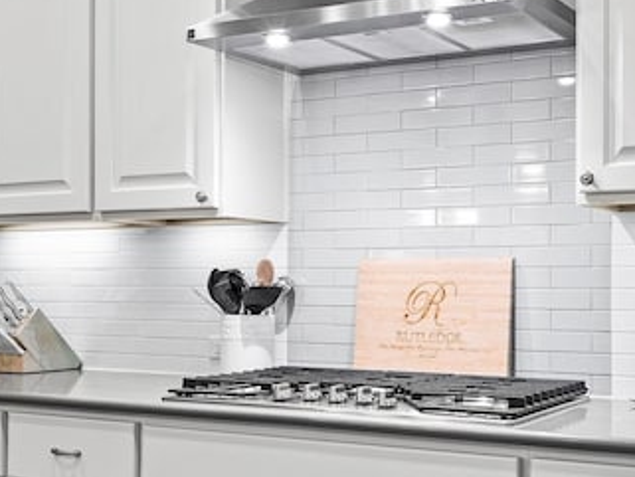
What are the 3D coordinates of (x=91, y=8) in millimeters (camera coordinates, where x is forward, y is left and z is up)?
(3332, 682, 696)

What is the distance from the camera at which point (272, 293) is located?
126 inches

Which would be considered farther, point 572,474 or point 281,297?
point 281,297

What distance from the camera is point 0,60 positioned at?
3.52m

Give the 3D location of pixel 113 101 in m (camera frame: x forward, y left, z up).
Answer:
(3.27, 0.61, 0.41)

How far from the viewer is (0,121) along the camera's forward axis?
3.51 meters

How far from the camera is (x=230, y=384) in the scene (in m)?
2.67

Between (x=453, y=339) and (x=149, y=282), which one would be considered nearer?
(x=453, y=339)

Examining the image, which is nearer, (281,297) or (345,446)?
(345,446)

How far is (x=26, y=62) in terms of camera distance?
3.47 m

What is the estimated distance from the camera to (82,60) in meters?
3.34

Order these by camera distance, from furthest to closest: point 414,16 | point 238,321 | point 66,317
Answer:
point 66,317 > point 238,321 > point 414,16

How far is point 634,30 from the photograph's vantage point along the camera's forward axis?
2.38m

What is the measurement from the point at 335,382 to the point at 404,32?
2.99 ft

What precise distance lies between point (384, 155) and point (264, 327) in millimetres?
636

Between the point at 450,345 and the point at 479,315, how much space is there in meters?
0.12

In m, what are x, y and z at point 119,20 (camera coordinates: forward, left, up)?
(3.27, 0.59, 0.65)

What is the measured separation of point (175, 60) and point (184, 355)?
97cm

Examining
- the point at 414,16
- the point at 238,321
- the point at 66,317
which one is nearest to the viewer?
the point at 414,16

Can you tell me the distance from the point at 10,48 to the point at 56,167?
17.1 inches

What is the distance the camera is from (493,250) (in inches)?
116

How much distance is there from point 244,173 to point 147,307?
0.72 meters

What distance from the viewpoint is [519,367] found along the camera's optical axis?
9.43 feet
